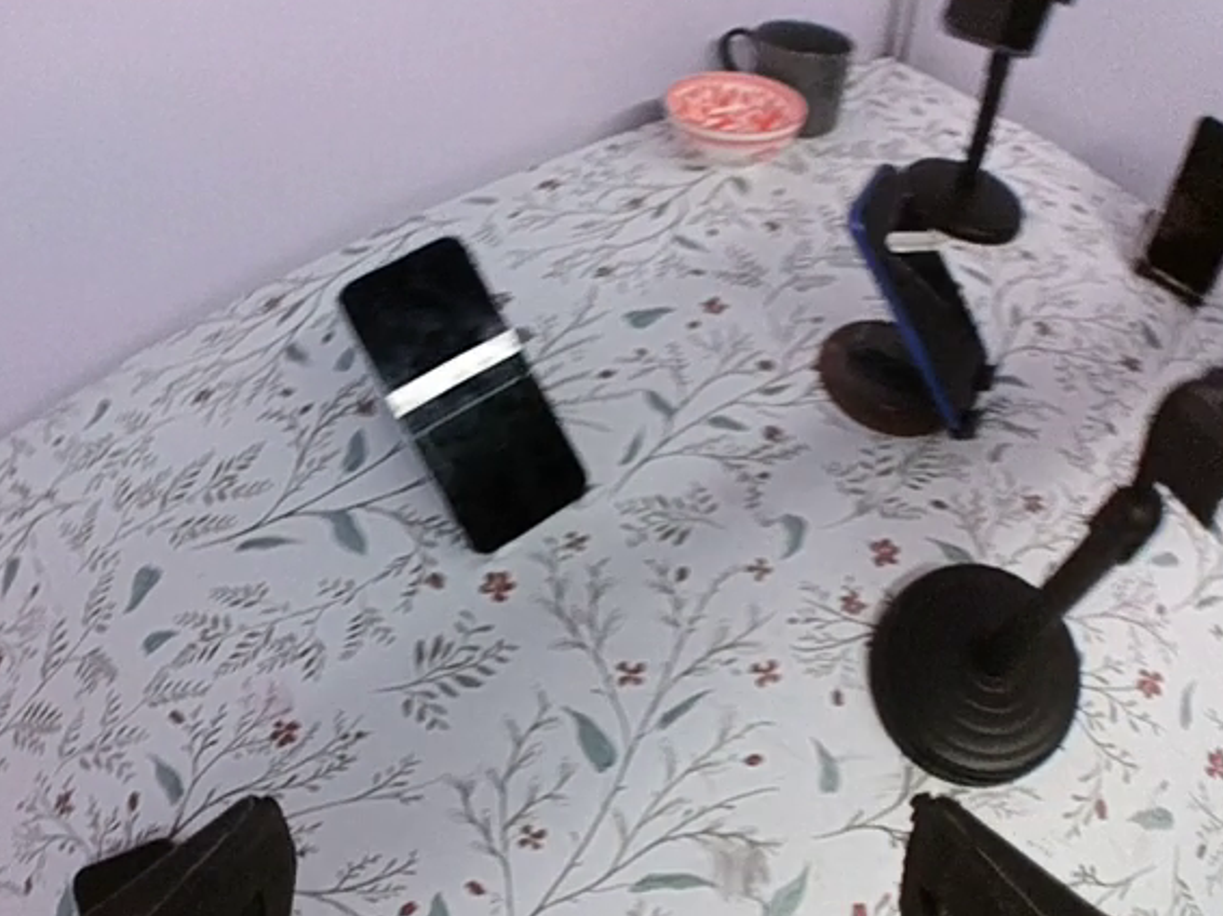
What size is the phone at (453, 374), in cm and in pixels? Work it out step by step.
True size ≈ 14.4 cm
Edges: (396, 260), (531, 528)
Apparent size = √((531 - 396)² + (528 - 260)²) = 300 px
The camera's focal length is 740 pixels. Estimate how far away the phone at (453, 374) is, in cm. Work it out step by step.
Distance from the camera = focal length × true size / apparent size = 740 × 14.4 / 300 = 35.5 cm
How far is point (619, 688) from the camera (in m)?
0.326
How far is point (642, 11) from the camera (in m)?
0.549
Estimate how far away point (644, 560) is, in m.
0.363
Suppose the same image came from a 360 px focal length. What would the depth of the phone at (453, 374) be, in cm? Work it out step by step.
Distance from the camera = focal length × true size / apparent size = 360 × 14.4 / 300 = 17.3 cm
